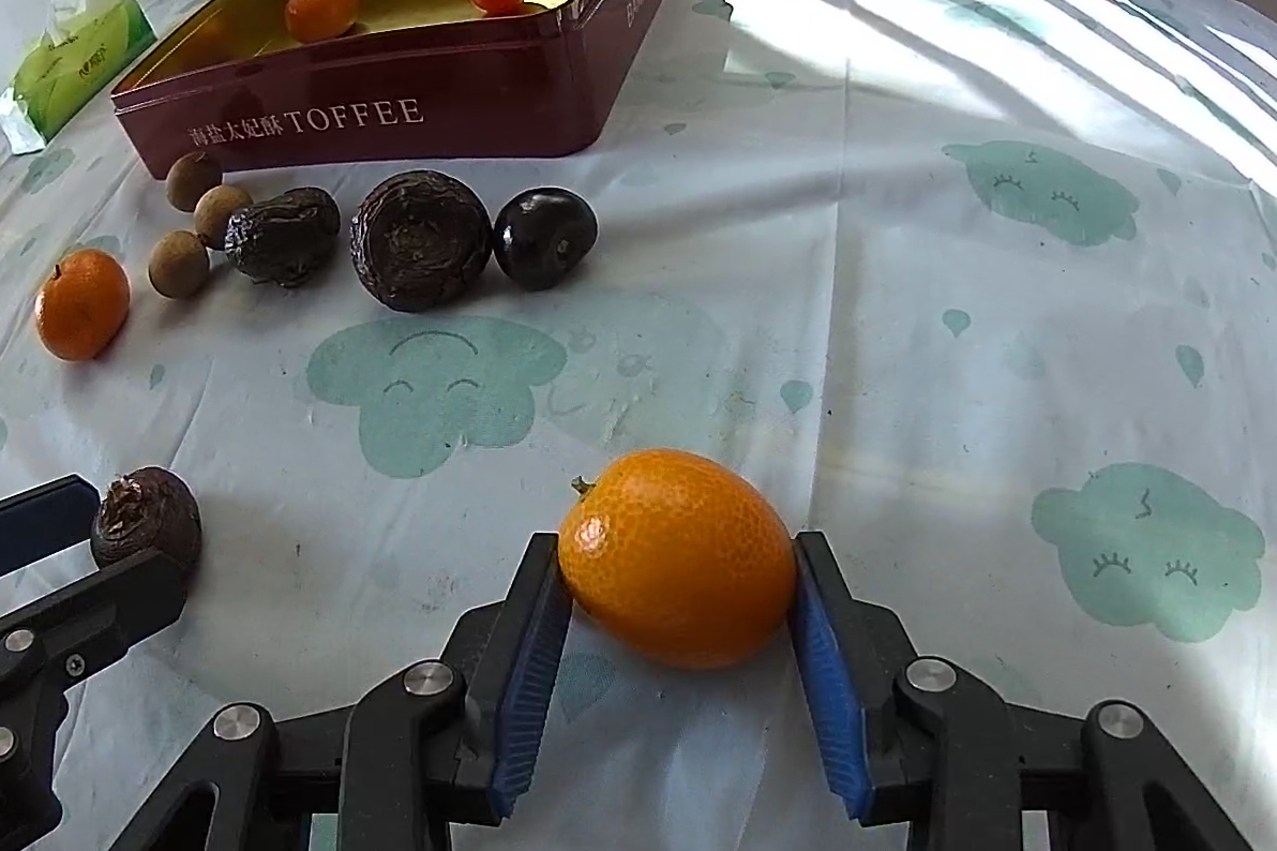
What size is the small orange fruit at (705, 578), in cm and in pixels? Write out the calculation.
True span: about 3.9 cm
Endpoints: (589, 488), (775, 633)
Apparent span = sqrt((775 - 589)^2 + (633 - 488)^2) = 236 px
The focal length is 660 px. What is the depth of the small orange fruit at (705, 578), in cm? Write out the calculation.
Depth = focal length * true span / apparent span = 660 * 3.9 / 236 = 10.9 cm
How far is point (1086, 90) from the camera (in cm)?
22.8
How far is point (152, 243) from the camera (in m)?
0.202
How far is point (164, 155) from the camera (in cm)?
21.7
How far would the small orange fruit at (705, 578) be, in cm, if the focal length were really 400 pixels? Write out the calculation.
Depth = focal length * true span / apparent span = 400 * 3.9 / 236 = 6.6 cm
